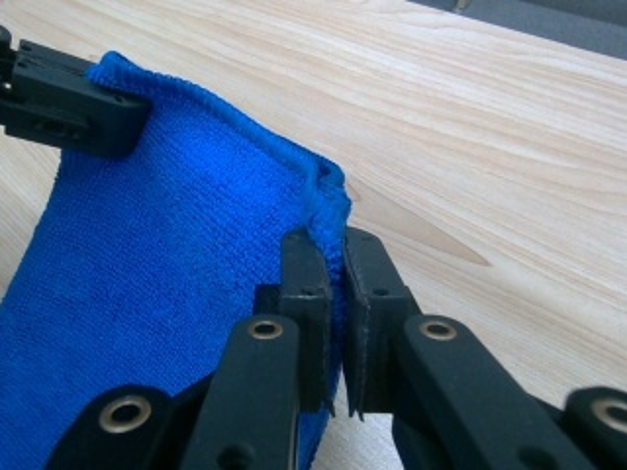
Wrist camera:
Comparing the point at <290, 234> and the point at <402, 124>, the smaller distance from the camera belongs to the point at <290, 234>.
The estimated depth of the point at <179, 341> from the camera is 12 cm.
Seen from the camera, of the point at <251, 179> and the point at <510, 34> the further one is the point at <510, 34>.
The camera depth at the point at <624, 26> is 124 cm.
The point at <218, 216> lies at roughly 12 cm from the camera.
